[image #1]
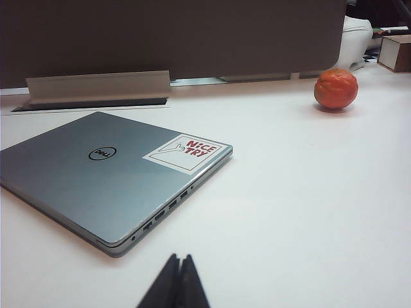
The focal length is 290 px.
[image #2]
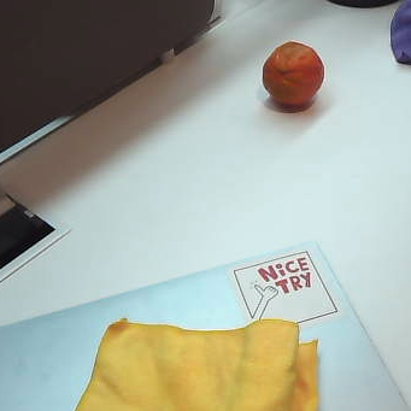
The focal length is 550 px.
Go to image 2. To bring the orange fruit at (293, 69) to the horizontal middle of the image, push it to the left.
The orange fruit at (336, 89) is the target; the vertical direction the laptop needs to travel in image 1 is up.
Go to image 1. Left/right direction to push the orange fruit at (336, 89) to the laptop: left.
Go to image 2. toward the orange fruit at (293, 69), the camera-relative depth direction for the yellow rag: farther
